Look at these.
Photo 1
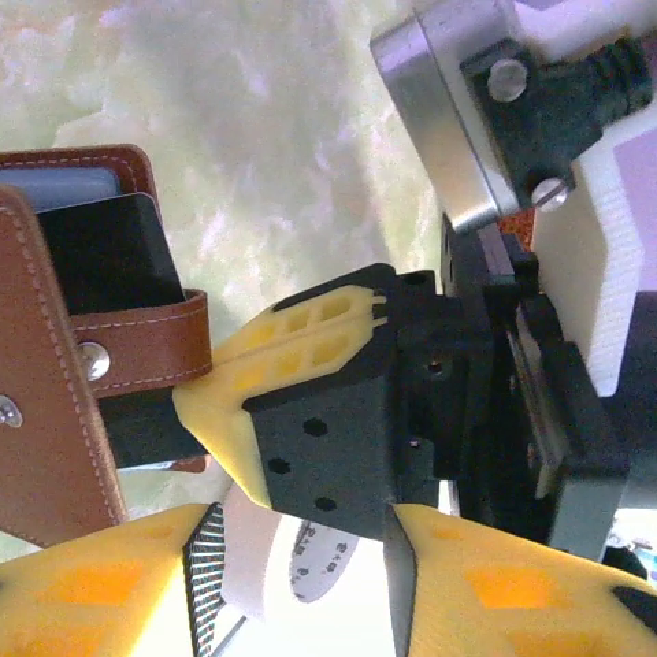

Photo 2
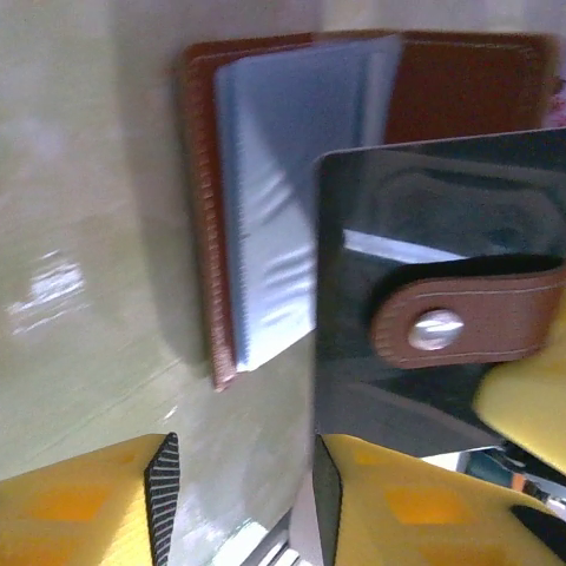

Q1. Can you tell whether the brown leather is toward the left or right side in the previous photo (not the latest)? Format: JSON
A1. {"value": "left"}

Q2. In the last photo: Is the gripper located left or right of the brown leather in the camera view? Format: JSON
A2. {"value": "left"}

